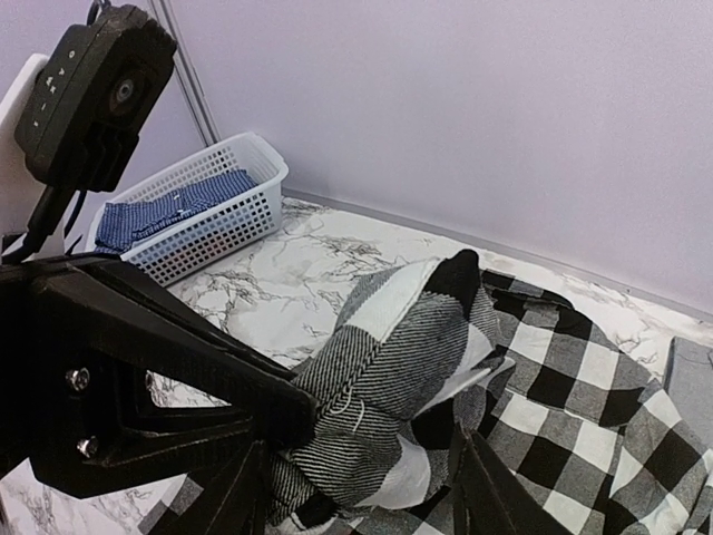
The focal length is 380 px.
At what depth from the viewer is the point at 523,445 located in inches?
11.52

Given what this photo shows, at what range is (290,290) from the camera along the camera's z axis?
510 millimetres

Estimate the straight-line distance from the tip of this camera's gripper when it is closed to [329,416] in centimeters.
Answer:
1.3

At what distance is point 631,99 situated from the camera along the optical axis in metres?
0.278

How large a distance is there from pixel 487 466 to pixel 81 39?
0.143m

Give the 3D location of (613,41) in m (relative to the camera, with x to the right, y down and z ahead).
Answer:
(0.246, -0.206, 0.254)

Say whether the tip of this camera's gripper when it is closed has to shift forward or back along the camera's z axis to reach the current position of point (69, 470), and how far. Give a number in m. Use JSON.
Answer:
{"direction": "back", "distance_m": 0.018}

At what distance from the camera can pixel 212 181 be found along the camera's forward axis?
0.691 metres

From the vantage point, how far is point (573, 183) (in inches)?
14.89

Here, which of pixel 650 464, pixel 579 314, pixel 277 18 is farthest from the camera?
pixel 277 18

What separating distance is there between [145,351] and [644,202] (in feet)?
1.500

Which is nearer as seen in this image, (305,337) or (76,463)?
(76,463)

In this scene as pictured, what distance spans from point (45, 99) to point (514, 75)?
1.324ft

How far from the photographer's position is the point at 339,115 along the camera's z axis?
538 millimetres

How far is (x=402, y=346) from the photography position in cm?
10.3

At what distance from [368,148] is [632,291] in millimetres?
415

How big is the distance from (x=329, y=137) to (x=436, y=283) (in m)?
0.512

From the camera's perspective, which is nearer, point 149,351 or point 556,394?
point 149,351

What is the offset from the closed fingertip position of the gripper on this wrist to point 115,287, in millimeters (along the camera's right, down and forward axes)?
(-69, -45, 5)

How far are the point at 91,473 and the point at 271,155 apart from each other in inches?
22.57

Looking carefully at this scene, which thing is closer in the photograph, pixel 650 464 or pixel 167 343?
pixel 167 343

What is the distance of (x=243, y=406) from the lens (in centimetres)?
9.0

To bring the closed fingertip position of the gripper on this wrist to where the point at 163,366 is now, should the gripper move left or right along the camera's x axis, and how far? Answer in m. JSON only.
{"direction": "left", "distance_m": 0.045}

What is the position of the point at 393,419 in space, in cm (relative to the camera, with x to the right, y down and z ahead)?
(1.3, 4.3, 10.1)

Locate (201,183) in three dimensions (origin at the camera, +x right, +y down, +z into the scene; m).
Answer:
(-0.281, -0.155, 0.691)

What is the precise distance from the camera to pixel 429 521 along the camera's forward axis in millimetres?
261

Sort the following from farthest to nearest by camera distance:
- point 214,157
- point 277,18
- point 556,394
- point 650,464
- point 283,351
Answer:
point 214,157
point 277,18
point 283,351
point 556,394
point 650,464
